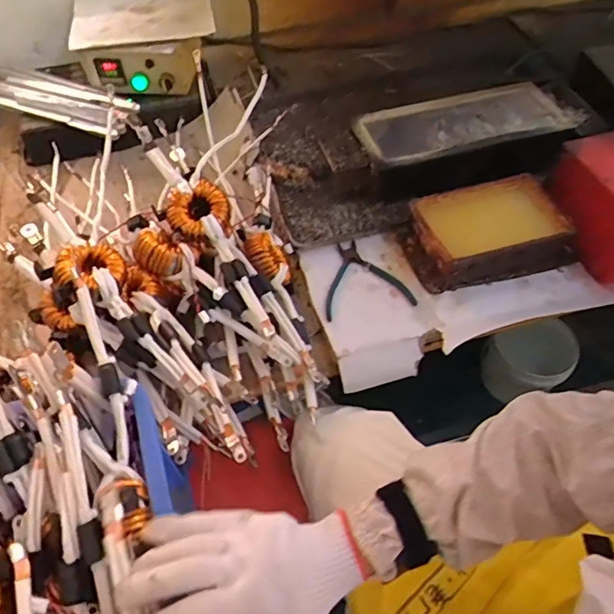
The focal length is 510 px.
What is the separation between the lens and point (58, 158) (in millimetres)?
833

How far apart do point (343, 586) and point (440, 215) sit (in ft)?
1.88

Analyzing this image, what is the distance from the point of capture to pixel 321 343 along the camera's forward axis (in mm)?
685

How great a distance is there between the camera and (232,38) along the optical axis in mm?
1113

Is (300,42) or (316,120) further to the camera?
(300,42)

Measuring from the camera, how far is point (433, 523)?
0.39 meters

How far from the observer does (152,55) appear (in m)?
0.90

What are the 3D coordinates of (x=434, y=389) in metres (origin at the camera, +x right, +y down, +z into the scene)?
(0.387, 0.251, 1.541)

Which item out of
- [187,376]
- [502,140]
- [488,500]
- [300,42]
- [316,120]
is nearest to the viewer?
[488,500]

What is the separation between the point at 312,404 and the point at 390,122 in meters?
0.49

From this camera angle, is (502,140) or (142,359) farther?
(502,140)

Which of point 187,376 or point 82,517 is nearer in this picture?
point 82,517

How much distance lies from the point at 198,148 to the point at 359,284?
0.44m

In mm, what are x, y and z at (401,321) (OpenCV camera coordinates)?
(135, 20, 722)

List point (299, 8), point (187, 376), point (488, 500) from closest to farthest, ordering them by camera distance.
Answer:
1. point (488, 500)
2. point (187, 376)
3. point (299, 8)

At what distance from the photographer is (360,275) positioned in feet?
2.43

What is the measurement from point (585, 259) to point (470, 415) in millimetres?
926

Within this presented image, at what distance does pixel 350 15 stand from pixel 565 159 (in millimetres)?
783

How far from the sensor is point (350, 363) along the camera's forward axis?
0.68m

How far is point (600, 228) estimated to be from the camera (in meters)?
0.70

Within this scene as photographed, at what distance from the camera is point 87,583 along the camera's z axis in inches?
15.94

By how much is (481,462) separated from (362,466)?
20.1 cm

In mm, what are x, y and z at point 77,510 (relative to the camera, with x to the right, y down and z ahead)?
(-189, 168, 419)
